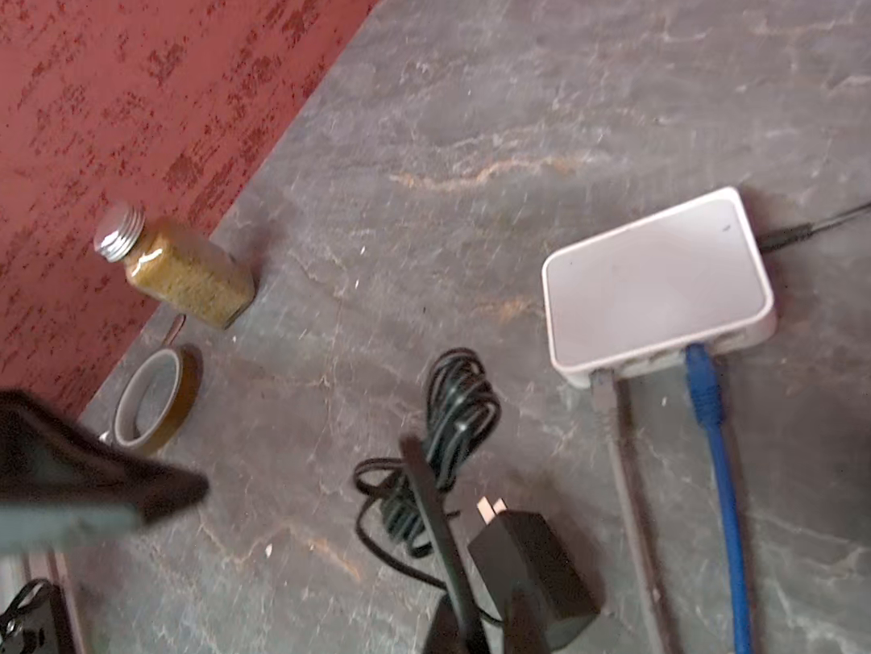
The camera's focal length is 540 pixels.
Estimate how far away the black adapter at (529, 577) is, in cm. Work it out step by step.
Actual span ≈ 7.7 cm
Endpoints: (481, 499), (571, 643)
Span in pixels = √((571 - 481)² + (643 - 499)²) = 170 px
Distance from the camera = focal length · actual span / span in pixels = 540 · 7.7 / 170 = 24.5 cm
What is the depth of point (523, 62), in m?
0.429
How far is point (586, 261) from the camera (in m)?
0.291
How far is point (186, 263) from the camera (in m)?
0.434
